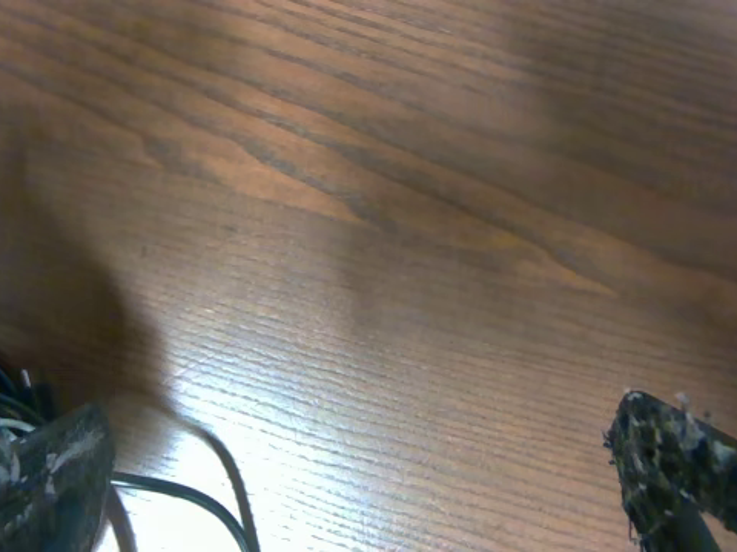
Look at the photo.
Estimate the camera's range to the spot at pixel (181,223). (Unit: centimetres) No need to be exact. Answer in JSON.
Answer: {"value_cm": 21}
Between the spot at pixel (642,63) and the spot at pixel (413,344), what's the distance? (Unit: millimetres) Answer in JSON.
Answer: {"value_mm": 155}
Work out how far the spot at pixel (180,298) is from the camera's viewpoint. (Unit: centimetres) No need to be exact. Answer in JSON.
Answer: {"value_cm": 21}
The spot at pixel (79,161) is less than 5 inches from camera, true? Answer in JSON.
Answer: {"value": false}
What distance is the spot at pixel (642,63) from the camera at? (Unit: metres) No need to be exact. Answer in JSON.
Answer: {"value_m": 0.22}
